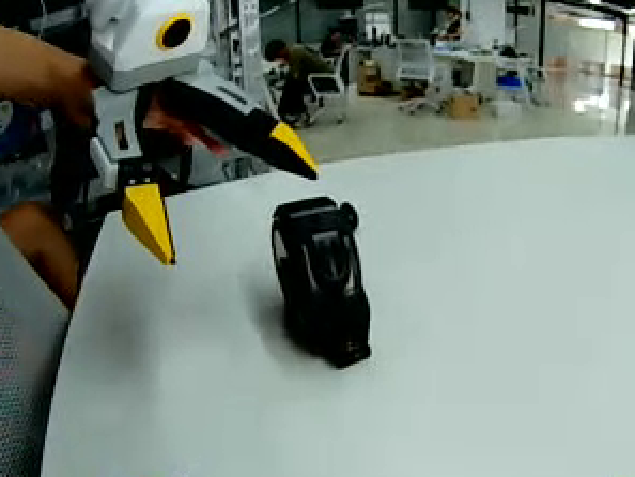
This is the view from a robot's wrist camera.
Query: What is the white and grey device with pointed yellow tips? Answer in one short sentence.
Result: It is a robotic gripper.
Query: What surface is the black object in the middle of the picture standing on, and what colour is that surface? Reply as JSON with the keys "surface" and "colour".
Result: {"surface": "table", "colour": "white"}
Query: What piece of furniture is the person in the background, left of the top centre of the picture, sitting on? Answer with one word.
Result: Chair
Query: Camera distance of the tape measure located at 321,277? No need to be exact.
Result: It's about 28 centimeters away.
